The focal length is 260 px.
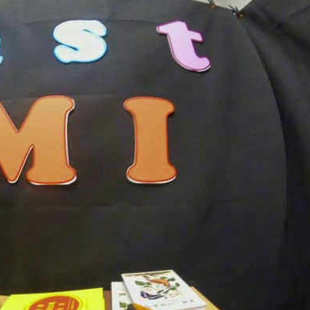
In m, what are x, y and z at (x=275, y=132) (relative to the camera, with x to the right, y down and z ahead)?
(0.476, -0.118, 0.932)

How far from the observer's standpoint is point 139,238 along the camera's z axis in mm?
760

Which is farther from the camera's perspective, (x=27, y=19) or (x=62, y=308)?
(x=27, y=19)

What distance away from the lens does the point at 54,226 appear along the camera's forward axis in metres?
0.696

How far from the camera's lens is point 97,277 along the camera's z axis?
2.297 ft

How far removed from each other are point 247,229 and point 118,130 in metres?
0.585

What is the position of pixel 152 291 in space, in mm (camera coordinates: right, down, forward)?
(14, 332, 494)

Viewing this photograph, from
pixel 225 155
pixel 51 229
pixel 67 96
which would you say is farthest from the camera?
pixel 225 155

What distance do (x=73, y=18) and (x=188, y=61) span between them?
45.6 cm

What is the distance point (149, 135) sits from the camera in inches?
32.35

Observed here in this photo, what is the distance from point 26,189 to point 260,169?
0.802 metres

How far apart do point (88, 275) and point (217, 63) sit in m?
0.983

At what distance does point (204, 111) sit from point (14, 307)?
872 millimetres

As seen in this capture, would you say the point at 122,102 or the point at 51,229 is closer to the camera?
the point at 51,229

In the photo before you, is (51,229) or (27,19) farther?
(27,19)

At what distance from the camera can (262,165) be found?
35.41 inches

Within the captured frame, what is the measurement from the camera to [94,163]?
0.759 m

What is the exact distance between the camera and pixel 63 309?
0.426 meters

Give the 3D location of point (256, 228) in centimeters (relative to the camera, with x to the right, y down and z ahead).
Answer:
(38.6, 27.4, 86.3)

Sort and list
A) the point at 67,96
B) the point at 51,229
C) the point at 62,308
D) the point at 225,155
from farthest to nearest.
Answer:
the point at 225,155, the point at 67,96, the point at 51,229, the point at 62,308

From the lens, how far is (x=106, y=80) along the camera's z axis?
2.676ft

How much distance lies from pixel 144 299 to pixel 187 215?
396mm

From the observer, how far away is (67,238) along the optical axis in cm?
69.9
